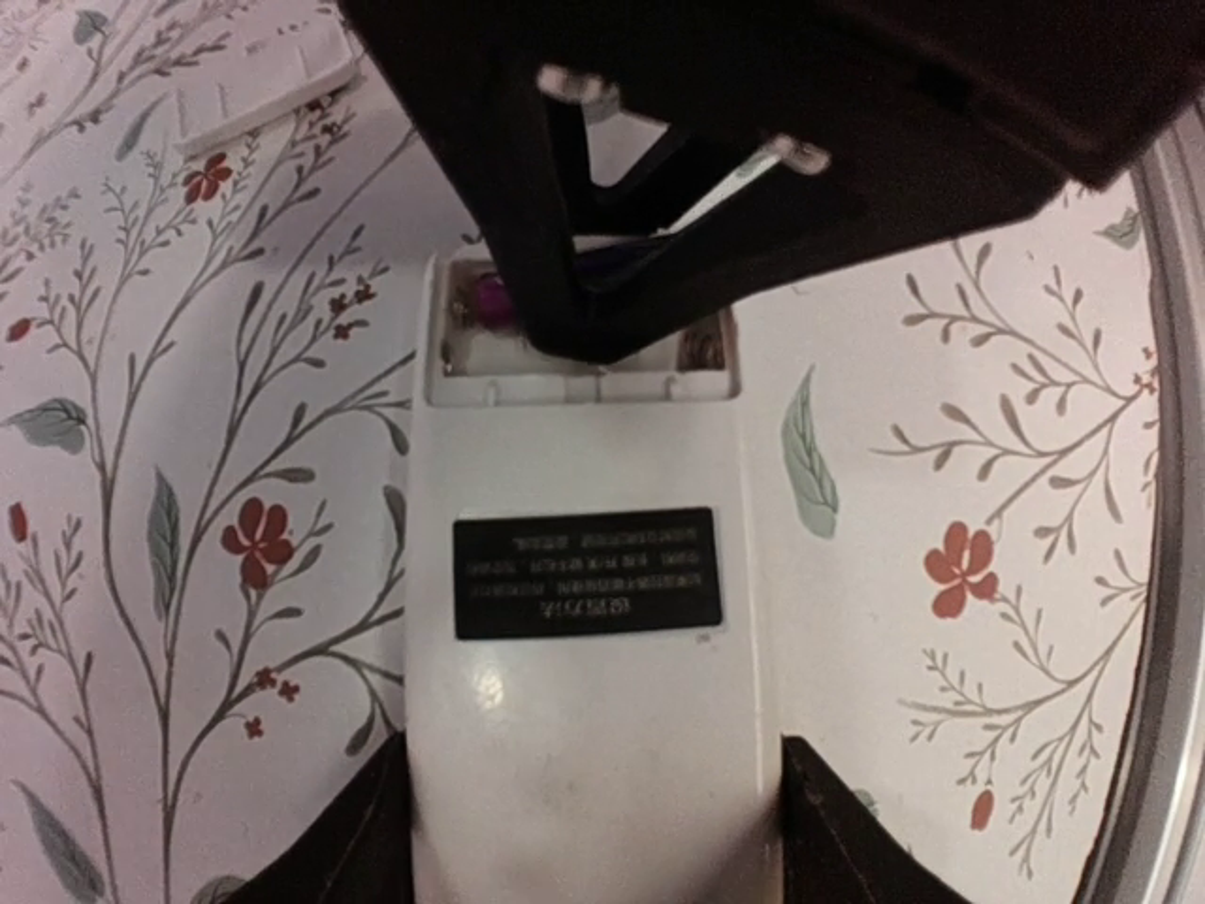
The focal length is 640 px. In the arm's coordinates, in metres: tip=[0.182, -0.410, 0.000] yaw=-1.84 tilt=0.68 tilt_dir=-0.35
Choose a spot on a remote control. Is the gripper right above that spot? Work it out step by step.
Remote control: at (588, 754)
Spot straight below the gripper: (599, 767)
Gap right in the picture ≈ -0.003 m
Gap up in the picture ≈ 0.006 m
Picture right, in the arm's axes = (cos(yaw), sin(yaw)) = (cos(-1.84), sin(-1.84)) = (-0.266, -0.964)
Picture up, in the arm's axes = (-sin(yaw), cos(yaw)) = (0.964, -0.266)
Move = gap right × picture right + gap up × picture up = -0.003 × (-0.266, -0.964) + 0.006 × (0.964, -0.266) = (0.007, 0.001) m
New position = tip + move = (0.182, -0.410) + (0.007, 0.001) = (0.189, -0.409) m
Length of the move = √(0.007² + 0.001²) = 0.007 m
Lined up (within 0.02 m)? 0.007 < 0.02, so yes
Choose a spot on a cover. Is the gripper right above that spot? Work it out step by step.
Cover: at (262, 85)
Spot straight below the gripper: (599, 767)
Gap right in the picture ≈ -0.084 m
Gap up in the picture ≈ 0.145 m
Picture right, in the arm's axes = (cos(yaw), sin(yaw)) = (cos(-1.84), sin(-1.84)) = (-0.266, -0.964)
Picture up, in the arm's axes = (-sin(yaw), cos(yaw)) = (0.964, -0.266)
Move = gap right × picture right + gap up × picture up = -0.084 × (-0.266, -0.964) + 0.145 × (0.964, -0.266) = (0.162, 0.042) m
New position = tip + move = (0.182, -0.410) + (0.162, 0.042) = (0.344, -0.368) m
Length of the move = √(0.162² + 0.042²) = 0.167 m
Lined up (within 0.02 m)? 0.167 ≥ 0.02, so no
